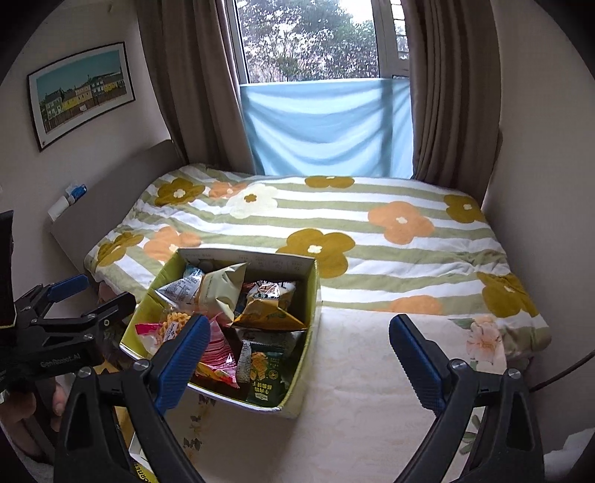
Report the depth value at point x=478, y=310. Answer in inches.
Roughly 18.6 inches.

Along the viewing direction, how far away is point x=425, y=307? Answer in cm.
Roughly 52.8 centimetres.

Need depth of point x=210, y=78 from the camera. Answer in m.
Roughly 1.044 metres.

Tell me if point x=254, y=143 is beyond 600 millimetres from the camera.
Yep.

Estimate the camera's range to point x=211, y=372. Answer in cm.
Roughly 25.9 centimetres.

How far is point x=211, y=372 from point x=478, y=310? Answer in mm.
Roughly 652 millimetres.

